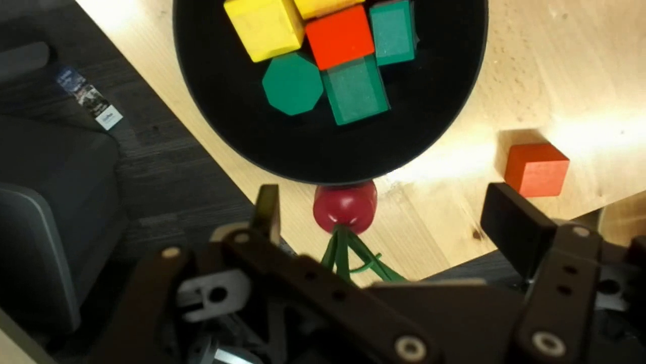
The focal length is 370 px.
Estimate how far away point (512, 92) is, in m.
0.279
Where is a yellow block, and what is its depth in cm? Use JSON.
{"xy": [265, 19], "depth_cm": 21.0}
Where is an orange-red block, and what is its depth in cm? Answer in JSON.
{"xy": [537, 162], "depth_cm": 28.0}
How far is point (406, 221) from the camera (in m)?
0.341
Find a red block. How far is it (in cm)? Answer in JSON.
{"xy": [339, 36], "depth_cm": 21.8}
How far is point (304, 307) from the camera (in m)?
0.084
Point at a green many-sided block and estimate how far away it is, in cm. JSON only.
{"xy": [292, 85], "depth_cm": 23.2}
